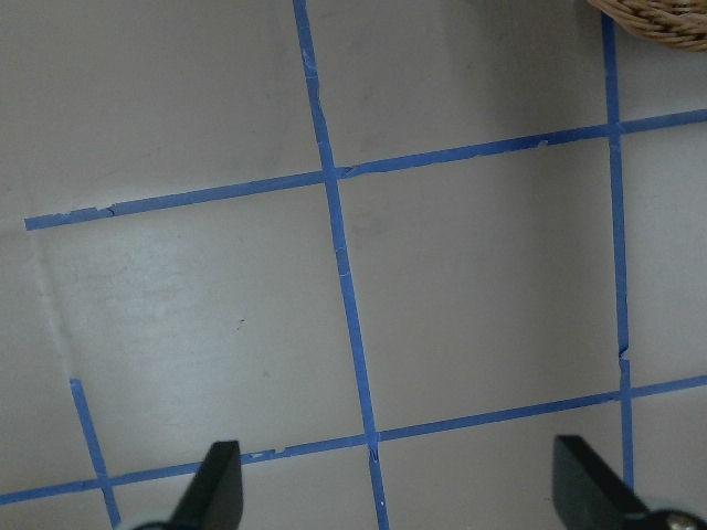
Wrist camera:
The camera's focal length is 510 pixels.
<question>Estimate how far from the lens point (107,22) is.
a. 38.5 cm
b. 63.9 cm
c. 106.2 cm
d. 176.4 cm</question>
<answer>a</answer>
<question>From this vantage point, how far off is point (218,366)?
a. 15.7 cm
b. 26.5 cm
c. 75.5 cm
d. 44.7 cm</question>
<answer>d</answer>
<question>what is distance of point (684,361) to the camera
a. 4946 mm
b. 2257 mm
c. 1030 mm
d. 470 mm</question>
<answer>d</answer>
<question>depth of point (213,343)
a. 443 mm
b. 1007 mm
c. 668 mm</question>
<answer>a</answer>
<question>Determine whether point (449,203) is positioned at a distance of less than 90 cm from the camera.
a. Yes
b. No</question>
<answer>a</answer>
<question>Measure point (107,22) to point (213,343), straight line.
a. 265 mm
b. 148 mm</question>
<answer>a</answer>
